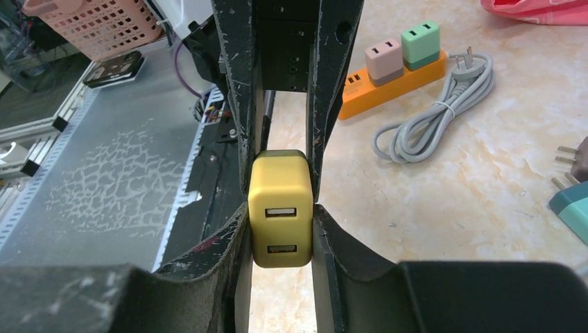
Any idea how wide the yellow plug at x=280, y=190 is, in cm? Approximately 2.5 cm.
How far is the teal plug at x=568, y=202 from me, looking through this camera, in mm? Depth: 253 mm.
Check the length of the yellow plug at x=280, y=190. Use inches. Roughly 2.1 in.
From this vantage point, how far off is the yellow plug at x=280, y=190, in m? Roughly 0.116 m.
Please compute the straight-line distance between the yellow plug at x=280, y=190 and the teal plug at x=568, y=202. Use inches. ~10.9 in
